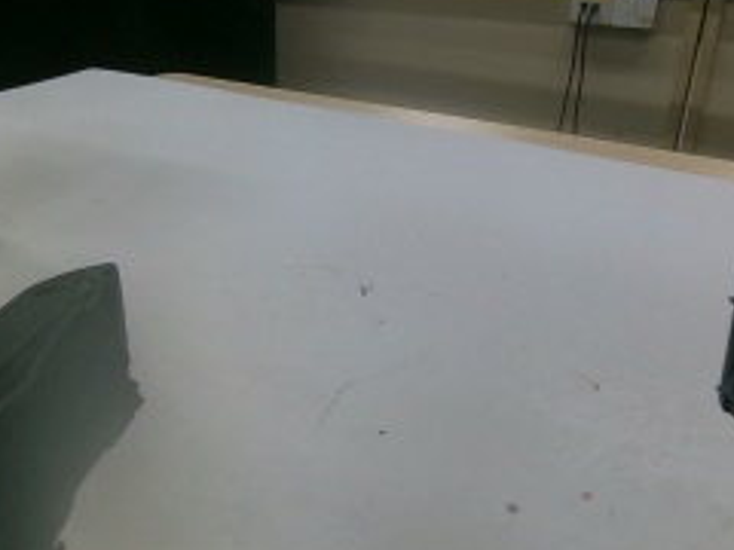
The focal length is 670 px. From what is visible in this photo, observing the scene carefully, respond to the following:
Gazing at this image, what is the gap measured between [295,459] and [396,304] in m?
0.09

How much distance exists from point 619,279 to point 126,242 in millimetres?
233

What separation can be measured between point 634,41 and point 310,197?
1225mm

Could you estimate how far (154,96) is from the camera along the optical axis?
1.859ft

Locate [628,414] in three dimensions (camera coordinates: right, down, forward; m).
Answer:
(0.085, 0.045, 0.218)

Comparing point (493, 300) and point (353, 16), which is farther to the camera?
point (353, 16)

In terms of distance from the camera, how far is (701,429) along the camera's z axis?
0.21 m

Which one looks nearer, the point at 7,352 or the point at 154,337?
the point at 7,352

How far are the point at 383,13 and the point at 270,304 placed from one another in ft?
4.77

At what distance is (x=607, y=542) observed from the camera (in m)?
0.18

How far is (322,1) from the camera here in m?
1.64

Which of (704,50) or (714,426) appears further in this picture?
(704,50)

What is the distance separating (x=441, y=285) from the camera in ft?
0.95

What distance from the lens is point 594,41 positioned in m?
1.39

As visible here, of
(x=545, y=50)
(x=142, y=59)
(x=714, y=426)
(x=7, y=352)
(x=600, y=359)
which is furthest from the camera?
(x=545, y=50)

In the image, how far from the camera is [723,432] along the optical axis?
0.21 m

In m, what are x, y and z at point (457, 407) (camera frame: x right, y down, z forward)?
(0.030, 0.044, 0.222)

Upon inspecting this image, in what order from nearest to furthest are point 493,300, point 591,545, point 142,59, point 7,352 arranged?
point 7,352
point 591,545
point 493,300
point 142,59

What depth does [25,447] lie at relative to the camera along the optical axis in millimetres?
69

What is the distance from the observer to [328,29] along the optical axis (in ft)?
5.47

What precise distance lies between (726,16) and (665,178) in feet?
3.63

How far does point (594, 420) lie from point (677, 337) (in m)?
0.06

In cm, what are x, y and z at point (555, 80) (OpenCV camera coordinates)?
(41.9, -43.4, 146.4)
